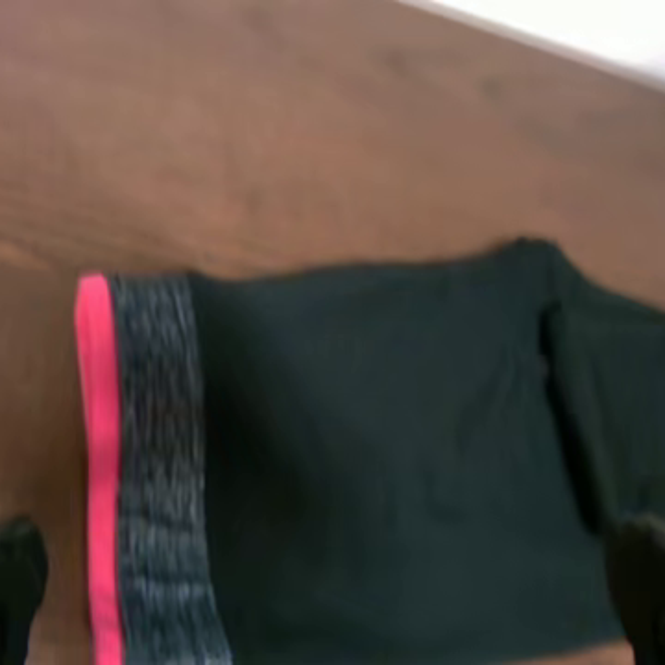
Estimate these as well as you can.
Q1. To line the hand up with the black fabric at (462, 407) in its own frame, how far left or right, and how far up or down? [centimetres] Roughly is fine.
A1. Right 7 centimetres / down 11 centimetres.

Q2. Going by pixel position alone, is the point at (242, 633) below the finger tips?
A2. Yes.

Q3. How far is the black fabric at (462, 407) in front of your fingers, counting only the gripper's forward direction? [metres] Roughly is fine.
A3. 0.21 metres.

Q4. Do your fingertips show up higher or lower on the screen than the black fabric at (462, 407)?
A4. Lower.

